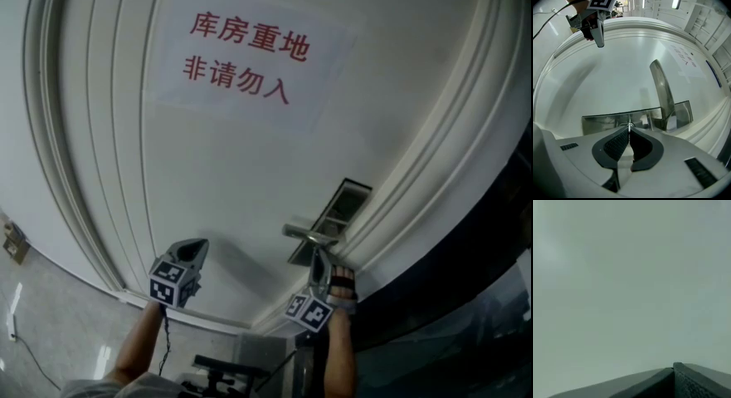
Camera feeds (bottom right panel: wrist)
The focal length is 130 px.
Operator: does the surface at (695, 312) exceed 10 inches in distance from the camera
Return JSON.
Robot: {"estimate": false}
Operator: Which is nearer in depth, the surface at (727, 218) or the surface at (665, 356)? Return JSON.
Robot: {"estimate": "surface at (665, 356)"}
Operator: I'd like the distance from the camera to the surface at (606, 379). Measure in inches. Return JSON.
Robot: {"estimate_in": 4.9}
